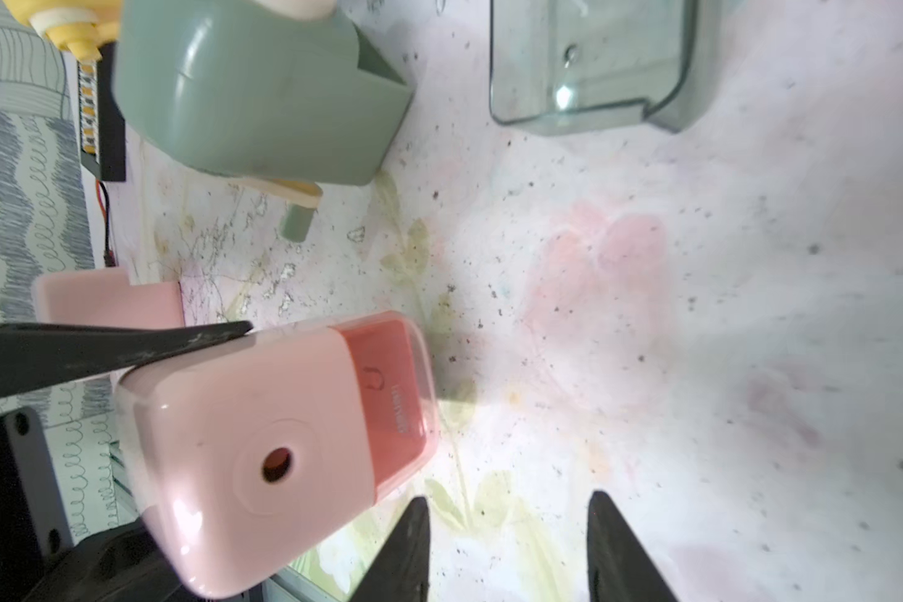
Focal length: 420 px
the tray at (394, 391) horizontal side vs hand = Left.
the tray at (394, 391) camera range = 141 mm.
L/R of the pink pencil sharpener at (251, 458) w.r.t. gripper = Left.
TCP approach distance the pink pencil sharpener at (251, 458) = 12 mm.
